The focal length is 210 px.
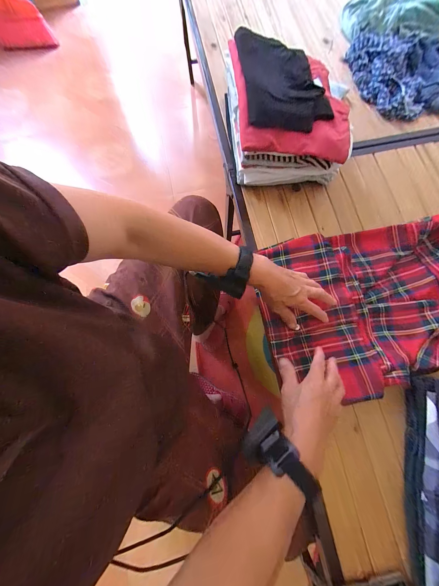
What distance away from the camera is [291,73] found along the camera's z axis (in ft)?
1.388

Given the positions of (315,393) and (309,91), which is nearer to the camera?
(315,393)

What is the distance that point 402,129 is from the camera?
54.9 centimetres

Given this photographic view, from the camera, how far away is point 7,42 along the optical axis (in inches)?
45.91

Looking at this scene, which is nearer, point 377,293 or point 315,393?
point 315,393

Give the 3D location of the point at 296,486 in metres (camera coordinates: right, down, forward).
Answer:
(0.085, 0.212, 0.230)

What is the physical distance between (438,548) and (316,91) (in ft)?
2.575

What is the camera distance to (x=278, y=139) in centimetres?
39.7

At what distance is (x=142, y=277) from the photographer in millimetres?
423

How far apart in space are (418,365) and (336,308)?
0.572ft

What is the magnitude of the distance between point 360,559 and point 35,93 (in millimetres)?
2053

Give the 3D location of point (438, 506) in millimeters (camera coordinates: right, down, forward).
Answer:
(322, 313, 309)

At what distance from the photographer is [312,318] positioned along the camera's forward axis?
418 mm

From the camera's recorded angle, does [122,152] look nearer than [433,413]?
No

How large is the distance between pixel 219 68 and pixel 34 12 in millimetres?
1336

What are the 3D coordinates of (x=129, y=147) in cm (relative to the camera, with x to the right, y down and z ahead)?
(-50.1, -80.5, 116.9)

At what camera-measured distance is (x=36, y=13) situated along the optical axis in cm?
111.9

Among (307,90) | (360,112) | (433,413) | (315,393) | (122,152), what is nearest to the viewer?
(315,393)

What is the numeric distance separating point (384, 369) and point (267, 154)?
1.524 ft

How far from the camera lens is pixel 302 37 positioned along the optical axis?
0.840 meters

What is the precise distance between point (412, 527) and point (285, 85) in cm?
79.4

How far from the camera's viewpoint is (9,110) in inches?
44.53

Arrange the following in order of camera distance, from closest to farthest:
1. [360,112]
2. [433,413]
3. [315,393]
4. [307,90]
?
[315,393] < [433,413] < [307,90] < [360,112]
